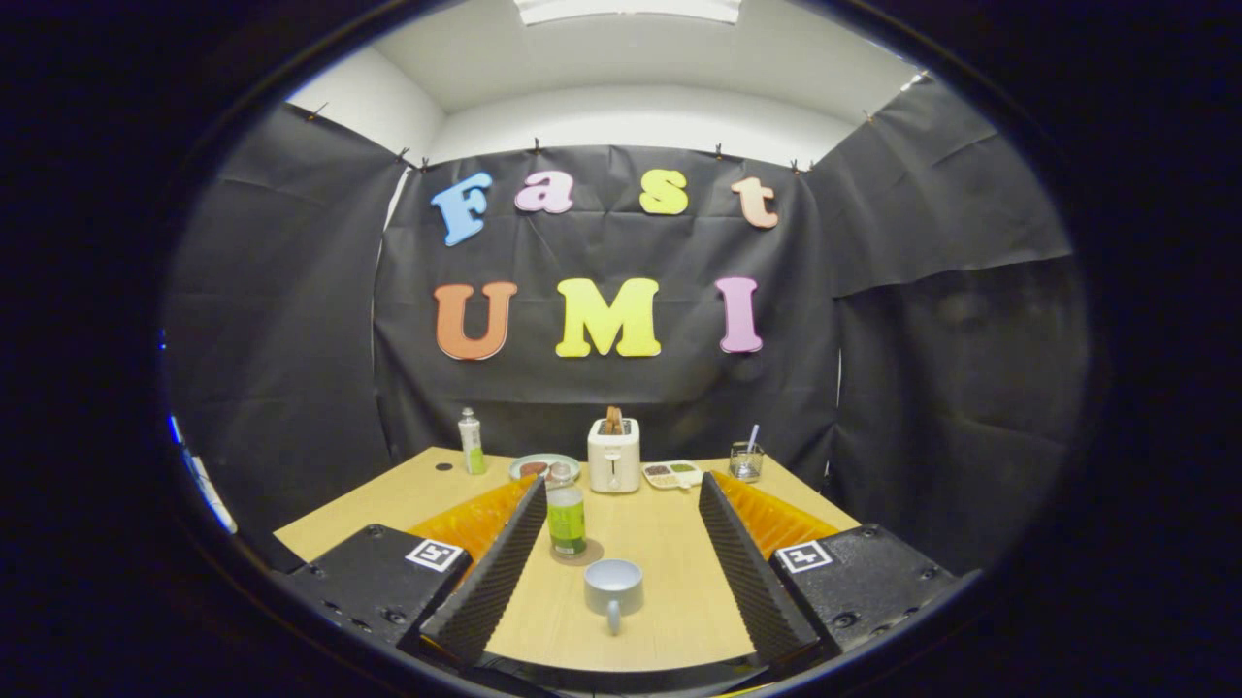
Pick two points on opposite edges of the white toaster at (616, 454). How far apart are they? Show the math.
Actual size ≈ 12.0 cm
Edges: (588, 456), (640, 454)
Size in the image = √((640 - 588)² + (456 - 454)²) = 52 px
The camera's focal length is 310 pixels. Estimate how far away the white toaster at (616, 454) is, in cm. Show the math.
Depth = focal length × actual size / size in the image = 310 × 12.0 / 52 = 71.5 cm
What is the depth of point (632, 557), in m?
0.421
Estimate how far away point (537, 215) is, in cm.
103.2
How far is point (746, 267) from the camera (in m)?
1.063
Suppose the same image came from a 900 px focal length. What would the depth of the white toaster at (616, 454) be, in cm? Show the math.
Depth = focal length × actual size / size in the image = 900 × 12.0 / 52 = 207.7 cm
